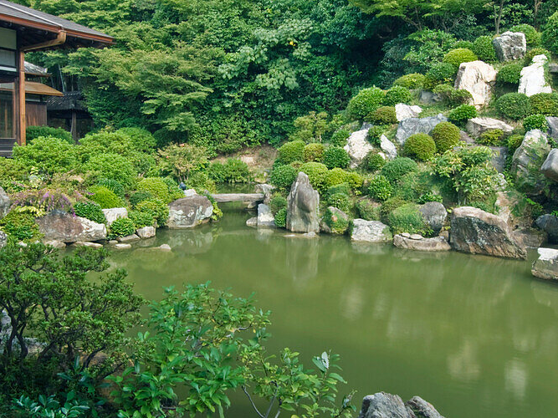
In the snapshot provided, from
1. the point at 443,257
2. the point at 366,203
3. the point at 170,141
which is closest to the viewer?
the point at 443,257

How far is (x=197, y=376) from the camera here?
441cm

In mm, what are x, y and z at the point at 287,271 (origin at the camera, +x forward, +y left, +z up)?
(10624, -155, -1149)

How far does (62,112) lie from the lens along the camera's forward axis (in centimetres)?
2754

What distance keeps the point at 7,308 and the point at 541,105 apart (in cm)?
1491

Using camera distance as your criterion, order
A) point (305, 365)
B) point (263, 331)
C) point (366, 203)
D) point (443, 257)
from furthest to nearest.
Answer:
point (366, 203)
point (443, 257)
point (305, 365)
point (263, 331)

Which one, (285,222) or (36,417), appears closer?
(36,417)

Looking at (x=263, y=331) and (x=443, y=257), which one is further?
(x=443, y=257)

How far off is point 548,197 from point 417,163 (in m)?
3.27

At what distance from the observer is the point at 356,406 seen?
5242 millimetres

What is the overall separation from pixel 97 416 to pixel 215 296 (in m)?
3.82

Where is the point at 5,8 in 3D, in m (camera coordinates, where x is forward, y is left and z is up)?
(13.96, 6.46, 4.72)

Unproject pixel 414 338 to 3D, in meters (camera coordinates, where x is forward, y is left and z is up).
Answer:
(7.19, -1.69, -1.63)

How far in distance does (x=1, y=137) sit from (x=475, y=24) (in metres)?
15.9

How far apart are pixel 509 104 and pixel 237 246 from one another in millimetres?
8636

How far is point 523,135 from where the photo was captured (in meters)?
15.1

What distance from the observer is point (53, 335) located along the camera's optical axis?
4.36m

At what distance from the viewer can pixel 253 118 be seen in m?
24.7

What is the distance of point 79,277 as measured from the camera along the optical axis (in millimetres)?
4456

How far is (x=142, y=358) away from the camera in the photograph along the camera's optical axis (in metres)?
4.18

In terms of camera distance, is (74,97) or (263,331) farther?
(74,97)

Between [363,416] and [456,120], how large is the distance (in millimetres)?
14070

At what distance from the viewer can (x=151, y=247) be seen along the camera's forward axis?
1231 centimetres
